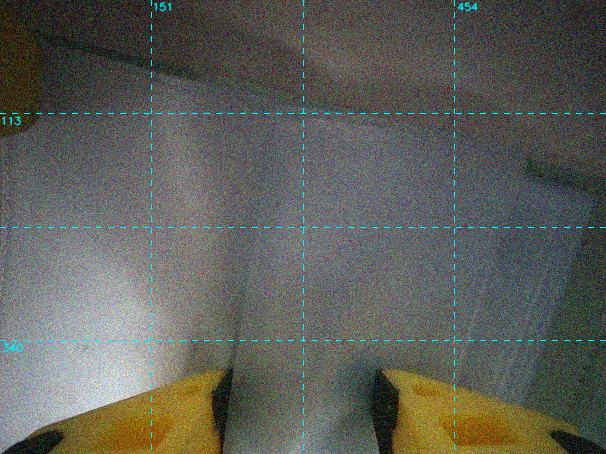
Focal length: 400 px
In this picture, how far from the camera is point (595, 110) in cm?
~8.6cm
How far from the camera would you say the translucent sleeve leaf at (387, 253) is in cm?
~8.5cm
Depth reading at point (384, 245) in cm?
~8.5cm
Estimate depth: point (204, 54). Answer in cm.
~9.1cm
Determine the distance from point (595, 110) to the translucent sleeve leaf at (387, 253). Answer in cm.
~5.4cm
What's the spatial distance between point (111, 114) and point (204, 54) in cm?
~2.5cm
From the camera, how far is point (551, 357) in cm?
~9.1cm
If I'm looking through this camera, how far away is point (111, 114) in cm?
~9.0cm
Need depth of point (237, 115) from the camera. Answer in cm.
~8.7cm
